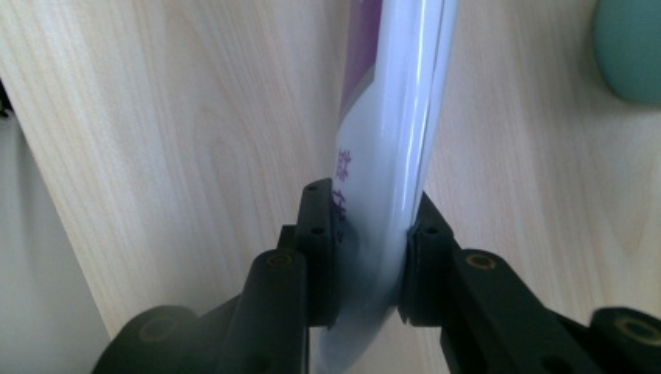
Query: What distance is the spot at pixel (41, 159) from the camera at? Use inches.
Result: 5.3 in
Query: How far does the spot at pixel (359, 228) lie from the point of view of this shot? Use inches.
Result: 3.2 in
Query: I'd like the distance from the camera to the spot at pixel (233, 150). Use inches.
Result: 5.4 in
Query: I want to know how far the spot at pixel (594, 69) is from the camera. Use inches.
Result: 5.4 in
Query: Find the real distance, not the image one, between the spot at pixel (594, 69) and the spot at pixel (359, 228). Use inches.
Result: 5.1 in
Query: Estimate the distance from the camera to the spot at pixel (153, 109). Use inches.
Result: 5.3 in
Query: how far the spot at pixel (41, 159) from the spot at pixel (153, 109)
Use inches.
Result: 2.0 in
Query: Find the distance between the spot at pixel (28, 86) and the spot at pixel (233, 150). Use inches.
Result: 3.2 in
